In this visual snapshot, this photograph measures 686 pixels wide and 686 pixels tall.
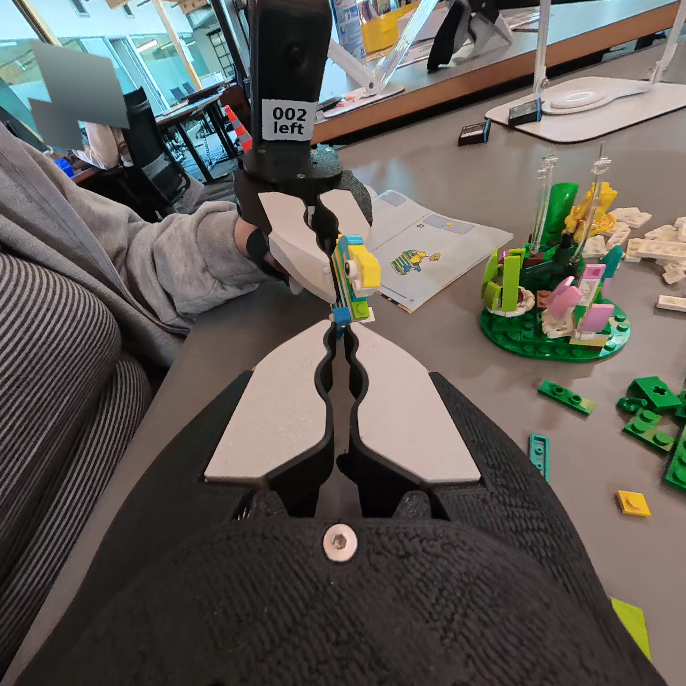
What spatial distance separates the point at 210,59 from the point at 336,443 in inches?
262.16

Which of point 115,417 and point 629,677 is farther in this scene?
point 115,417

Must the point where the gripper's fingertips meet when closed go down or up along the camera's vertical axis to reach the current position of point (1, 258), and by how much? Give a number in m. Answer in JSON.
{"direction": "up", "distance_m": 0.048}

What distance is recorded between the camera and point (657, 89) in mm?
359

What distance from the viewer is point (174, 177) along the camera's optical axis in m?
2.43

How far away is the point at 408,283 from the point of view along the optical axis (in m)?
0.26

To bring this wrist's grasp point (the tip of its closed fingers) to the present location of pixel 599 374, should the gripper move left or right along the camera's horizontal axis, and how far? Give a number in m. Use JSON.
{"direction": "right", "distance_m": 0.143}

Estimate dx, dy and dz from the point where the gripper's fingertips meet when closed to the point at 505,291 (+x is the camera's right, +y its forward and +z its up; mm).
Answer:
(97, 27, 23)

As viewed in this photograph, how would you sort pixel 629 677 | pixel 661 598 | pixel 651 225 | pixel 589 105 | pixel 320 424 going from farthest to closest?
pixel 589 105 → pixel 651 225 → pixel 661 598 → pixel 320 424 → pixel 629 677

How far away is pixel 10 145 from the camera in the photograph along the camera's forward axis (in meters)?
0.20

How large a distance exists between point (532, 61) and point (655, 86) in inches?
8.87

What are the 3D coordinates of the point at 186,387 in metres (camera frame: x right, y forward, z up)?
(-0.134, 0.246, -0.038)

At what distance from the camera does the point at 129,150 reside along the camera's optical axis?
1.90m

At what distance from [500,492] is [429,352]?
0.476 feet

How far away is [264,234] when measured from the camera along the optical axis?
170mm

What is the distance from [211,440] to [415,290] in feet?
0.69

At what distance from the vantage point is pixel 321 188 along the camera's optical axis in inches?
8.16

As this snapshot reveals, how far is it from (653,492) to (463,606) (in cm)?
14.1

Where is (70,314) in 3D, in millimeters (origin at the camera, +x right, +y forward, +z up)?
(-198, 209, 21)

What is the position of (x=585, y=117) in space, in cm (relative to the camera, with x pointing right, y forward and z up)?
(30.8, 36.6, 28.7)

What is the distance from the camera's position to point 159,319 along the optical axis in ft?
0.99

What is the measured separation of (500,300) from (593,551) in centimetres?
12.8

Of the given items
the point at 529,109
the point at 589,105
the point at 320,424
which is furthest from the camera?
the point at 529,109

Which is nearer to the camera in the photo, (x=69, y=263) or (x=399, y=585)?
(x=399, y=585)

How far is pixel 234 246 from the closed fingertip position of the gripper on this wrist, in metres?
0.18

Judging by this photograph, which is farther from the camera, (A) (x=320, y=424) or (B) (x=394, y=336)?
(B) (x=394, y=336)

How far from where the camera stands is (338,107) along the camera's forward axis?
1.999 ft
